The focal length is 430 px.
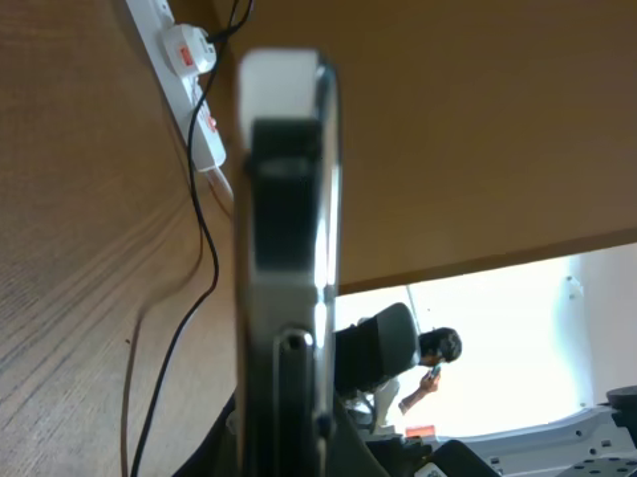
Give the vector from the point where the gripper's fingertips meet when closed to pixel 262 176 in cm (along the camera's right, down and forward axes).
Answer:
(-0.1, -4.2, -4.0)

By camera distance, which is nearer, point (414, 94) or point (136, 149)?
point (136, 149)

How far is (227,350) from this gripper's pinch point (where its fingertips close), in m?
0.36

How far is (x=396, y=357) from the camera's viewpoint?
199.4cm

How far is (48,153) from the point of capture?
0.26 m

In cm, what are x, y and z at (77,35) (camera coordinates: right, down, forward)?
(-18.6, -15.8, 32.1)

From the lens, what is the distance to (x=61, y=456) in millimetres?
212

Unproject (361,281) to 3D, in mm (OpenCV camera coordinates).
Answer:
(91, 92, 933)

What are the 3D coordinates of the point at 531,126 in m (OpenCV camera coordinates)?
(0.373, -0.197, 0.774)

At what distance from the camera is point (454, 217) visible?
2.808 ft

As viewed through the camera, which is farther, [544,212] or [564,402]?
[564,402]

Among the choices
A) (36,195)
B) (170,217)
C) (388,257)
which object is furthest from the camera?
(388,257)

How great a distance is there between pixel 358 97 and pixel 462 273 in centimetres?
41.1

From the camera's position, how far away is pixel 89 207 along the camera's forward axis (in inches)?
11.15

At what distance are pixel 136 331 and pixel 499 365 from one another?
304.0 centimetres

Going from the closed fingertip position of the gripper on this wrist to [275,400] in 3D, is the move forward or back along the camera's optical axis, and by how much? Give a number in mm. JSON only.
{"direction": "back", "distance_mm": 34}

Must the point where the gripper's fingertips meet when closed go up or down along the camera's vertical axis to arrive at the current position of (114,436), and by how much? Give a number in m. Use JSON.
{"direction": "down", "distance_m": 0.086}

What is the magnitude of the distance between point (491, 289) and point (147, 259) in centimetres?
283.3

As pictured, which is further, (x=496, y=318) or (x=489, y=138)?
(x=496, y=318)

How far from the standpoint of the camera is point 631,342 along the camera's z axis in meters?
2.66

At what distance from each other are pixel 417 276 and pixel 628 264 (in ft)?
7.73

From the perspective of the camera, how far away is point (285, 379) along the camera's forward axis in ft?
0.20

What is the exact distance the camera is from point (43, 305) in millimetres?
224

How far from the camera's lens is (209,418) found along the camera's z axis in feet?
1.20

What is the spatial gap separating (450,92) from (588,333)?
9.109 feet

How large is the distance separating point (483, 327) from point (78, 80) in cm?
296.2

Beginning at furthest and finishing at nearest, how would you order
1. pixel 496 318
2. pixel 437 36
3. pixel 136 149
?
1. pixel 496 318
2. pixel 437 36
3. pixel 136 149
